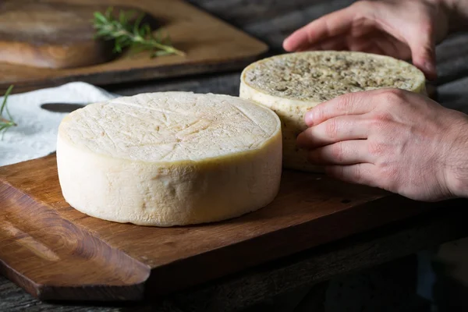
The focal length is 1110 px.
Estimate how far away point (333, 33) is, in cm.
98.6
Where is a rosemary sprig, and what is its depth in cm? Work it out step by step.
Position in the image: (132, 33)
Edges: (94, 19), (184, 54)
Span in the image = sqrt((184 - 94)**2 + (54 - 19)**2) = 97 px
Actual span ~ 9.5 cm
Depth = focal length * actual span / span in the image = 1110 * 9.5 / 97 = 108.7 cm
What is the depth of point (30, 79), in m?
1.014
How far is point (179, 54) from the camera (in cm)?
109.1
